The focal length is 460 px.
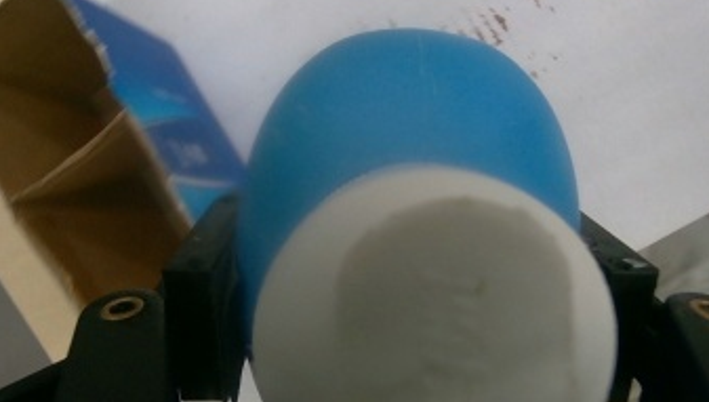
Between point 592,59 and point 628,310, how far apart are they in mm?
385

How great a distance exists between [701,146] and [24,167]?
53.4cm

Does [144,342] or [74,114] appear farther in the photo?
[74,114]

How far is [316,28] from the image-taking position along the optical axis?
40.8 centimetres

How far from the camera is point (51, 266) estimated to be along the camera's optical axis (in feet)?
0.924

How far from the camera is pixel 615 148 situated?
1.329 ft

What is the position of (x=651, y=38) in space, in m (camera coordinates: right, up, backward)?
(0.254, 0.139, -0.392)

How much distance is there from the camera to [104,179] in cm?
34.5

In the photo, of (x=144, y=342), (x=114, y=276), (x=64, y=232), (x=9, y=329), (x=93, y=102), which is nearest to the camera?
(x=144, y=342)

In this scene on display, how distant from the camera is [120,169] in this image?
0.347 m

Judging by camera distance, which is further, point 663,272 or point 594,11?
point 663,272

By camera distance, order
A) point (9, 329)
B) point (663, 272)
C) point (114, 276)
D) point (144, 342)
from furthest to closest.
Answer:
point (9, 329) > point (663, 272) > point (114, 276) > point (144, 342)

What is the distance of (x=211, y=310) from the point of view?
7.3 centimetres

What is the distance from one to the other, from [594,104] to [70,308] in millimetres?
554

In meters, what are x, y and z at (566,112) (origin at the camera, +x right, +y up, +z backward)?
(0.187, 0.078, -0.403)

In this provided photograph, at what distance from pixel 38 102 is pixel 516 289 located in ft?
1.331

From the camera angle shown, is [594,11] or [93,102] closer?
[594,11]

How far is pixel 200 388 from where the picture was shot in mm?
76

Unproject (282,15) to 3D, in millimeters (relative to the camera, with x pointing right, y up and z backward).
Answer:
(-65, 169, -409)

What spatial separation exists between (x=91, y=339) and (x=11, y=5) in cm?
30.6

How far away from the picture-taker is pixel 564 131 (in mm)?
406

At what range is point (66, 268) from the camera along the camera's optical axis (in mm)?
287

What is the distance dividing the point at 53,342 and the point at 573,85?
58.1 cm
